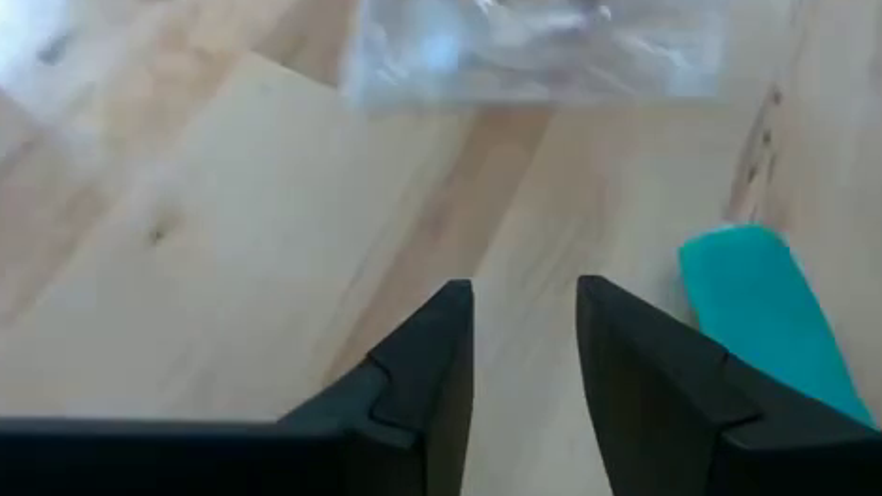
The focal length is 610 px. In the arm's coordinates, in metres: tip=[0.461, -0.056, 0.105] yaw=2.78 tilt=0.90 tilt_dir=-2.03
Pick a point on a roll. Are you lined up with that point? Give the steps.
Roll: at (767, 317)
Where the gripper would land if lowered vertically: (451, 428)
Offset right in the picture: about 0.105 m
Offset up in the picture: about 0.033 m
Picture right, in the arm's axes = (cos(yaw), sin(yaw)) = (cos(2.78), sin(2.78)) = (-0.935, 0.354)
Picture up, in the arm's axes = (-sin(yaw), cos(yaw)) = (-0.354, -0.935)
Move = offset right * picture right + offset up * picture up = 0.105 * (-0.935, 0.354) + 0.033 * (-0.354, -0.935) = (-0.110, 0.006) m
Target = tip + move = (0.461, -0.056) + (-0.110, 0.006) = (0.351, -0.050) m
Length of the move = sqrt((-0.110)^2 + 0.006^2) = 0.110 m
Lined up (within 0.02 m)? 0.110 >= 0.02, so no
